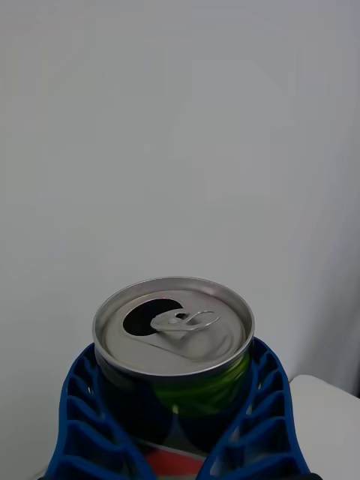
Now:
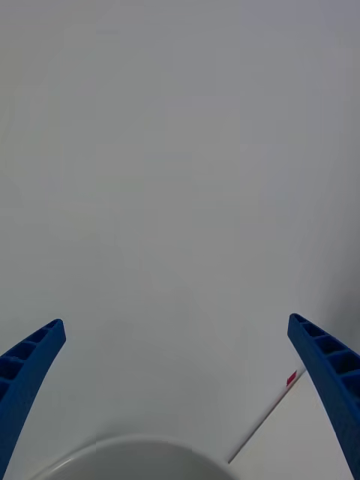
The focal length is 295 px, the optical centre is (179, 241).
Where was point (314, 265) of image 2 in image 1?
[304, 271]
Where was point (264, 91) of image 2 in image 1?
[255, 102]
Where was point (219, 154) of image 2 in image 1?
[210, 163]
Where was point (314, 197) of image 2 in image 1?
[304, 205]
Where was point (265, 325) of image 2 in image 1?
[255, 331]
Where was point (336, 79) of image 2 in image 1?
[326, 90]
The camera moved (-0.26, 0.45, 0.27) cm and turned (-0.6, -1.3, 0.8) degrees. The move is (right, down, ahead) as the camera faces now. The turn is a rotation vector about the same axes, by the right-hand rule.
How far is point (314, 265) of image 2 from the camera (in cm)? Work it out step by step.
In image 1: (304, 271)
Lens distortion: small
Corrected for the turn = (304, 271) rotated by (0.6, 1.3, -0.8) degrees = (312, 266)
Shift in x = 312 - 314 = -2 px, too small to triangulate
Depth by eye ~ 52.4 cm
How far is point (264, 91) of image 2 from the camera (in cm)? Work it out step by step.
In image 1: (255, 102)
Lens distortion: small
Corrected for the turn = (255, 102) rotated by (0.6, 1.3, -0.8) degrees = (261, 96)
Shift in y = 96 - 91 = 5 px, too small to triangulate
Depth by eye ~ 31.7 cm
